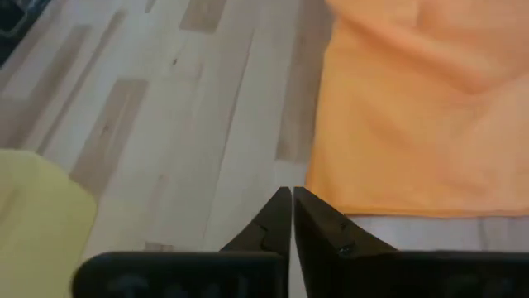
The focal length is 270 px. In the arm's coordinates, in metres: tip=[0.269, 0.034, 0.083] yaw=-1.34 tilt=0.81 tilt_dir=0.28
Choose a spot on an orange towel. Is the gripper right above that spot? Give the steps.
Orange towel: pixel (421, 148)
Spot straight below the gripper: (287, 235)
Gap right in the image ≈ 0.113 m
Gap up in the image ≈ 0.067 m
Image right, in the arm's axes = (cos(yaw), sin(yaw)) = (cos(-1.34), sin(-1.34)) = (0.229, -0.973)
Image up, in the arm's axes = (-sin(yaw), cos(yaw)) = (0.973, 0.229)
Move = gap right * image right + gap up * image up = 0.113 * (0.229, -0.973) + 0.067 * (0.973, 0.229) = (0.091, -0.095) m
New position = tip + move = (0.269, 0.034) + (0.091, -0.095) = (0.360, -0.061) m
Distance to move = sqrt(0.091^2 + (-0.095)^2) = 0.132 m
Lined up (within 0.02 m)? 0.132 >= 0.02, so no
